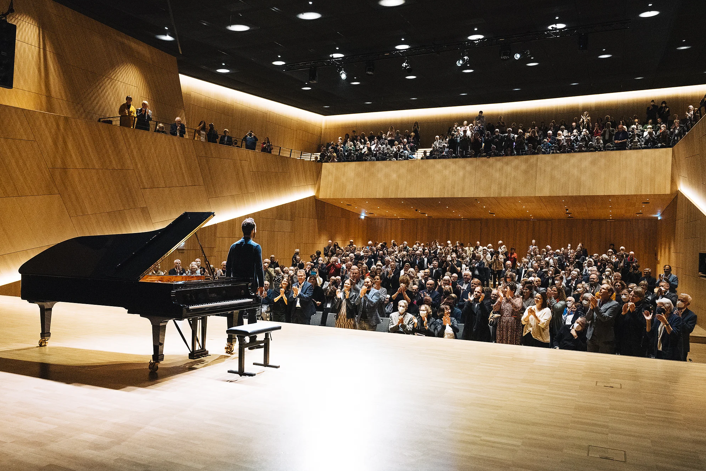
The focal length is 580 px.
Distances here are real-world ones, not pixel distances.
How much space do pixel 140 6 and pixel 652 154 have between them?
1126cm

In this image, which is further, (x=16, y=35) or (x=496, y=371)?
(x=16, y=35)

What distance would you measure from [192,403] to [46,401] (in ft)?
3.06

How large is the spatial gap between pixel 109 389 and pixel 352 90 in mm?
13900

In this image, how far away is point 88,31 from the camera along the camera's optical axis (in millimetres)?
11593

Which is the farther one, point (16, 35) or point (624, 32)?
point (624, 32)

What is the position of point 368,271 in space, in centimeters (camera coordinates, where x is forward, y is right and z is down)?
(1134, 29, 70)

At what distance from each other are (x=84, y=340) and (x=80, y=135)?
5.79 meters

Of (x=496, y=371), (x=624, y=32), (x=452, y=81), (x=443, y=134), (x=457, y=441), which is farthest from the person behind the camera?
(x=443, y=134)

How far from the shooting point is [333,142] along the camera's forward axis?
20412 millimetres

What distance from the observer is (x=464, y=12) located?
10732mm

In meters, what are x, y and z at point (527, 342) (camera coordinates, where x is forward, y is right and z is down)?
(6.43, 1.90, 1.17)

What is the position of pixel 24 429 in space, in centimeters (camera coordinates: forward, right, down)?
(316, -182, 107)

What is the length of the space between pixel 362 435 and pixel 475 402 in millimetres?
1077

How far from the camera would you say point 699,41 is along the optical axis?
1202 cm

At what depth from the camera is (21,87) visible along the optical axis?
1024 cm

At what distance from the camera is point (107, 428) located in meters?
3.23

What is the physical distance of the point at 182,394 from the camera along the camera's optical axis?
13.0ft

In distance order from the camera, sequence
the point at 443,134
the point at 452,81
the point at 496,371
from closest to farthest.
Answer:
the point at 496,371
the point at 452,81
the point at 443,134

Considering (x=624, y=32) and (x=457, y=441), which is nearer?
(x=457, y=441)

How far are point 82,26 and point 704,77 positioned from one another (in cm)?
1463

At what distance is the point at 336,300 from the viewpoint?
7.71 meters

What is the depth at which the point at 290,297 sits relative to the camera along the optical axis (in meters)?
7.90
